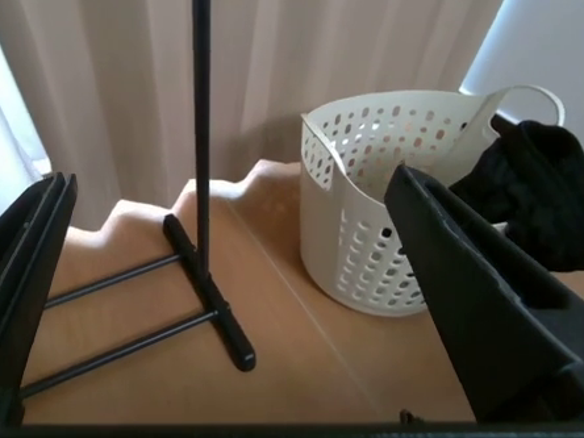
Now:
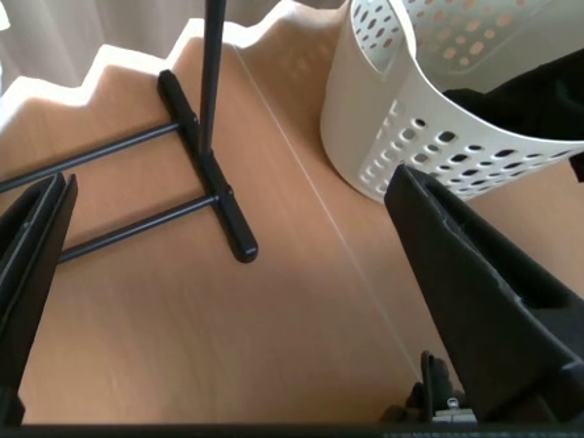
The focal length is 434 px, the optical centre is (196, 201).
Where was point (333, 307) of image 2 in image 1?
[331, 408]
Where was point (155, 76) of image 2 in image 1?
[161, 221]
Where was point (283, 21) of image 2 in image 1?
[262, 177]
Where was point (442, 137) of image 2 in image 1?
[384, 233]
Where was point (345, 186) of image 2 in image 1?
[329, 300]
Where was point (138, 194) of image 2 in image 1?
[147, 314]
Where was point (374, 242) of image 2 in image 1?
[361, 347]
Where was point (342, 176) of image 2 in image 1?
[326, 292]
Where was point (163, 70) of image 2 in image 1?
[167, 214]
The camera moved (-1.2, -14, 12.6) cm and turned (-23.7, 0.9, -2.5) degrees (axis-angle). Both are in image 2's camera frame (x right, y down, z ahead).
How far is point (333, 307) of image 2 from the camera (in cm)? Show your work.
Match in image 1: (331, 408)
Lens distortion: small
Corrected for the turn = (331, 408) rotated by (23.7, -0.9, 2.5) degrees = (306, 219)
Disparity in y = 219 − 307 = -88 px
Pixels from centre = 219 − 201 = 18 px
Depth = (focal length × move down − pixels from centre × move ahead) ÷ disparity = (434 × (-14) − 18 × 12.6) ÷ (-88) = (-6076 − 226.8) ÷ (-88) = -6302.8 ÷ (-88) = 71.6 cm
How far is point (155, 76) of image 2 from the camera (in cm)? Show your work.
Match in image 1: (161, 221)
Lens distortion: small
Corrected for the turn = (161, 221) rotated by (23.7, -0.9, 2.5) degrees = (155, 32)
Disparity in y = 32 − 76 = -44 px
Pixels from centre = 32 − 201 = -169 px
Depth = (focal length × move down − pixels from centre × move ahead) ÷ disparity = (434 × (-14) − (-169) × 12.6) ÷ (-44) = (-6076 − (-2129.4)) ÷ (-44) = -3946.6 ÷ (-44) = 89.7 cm
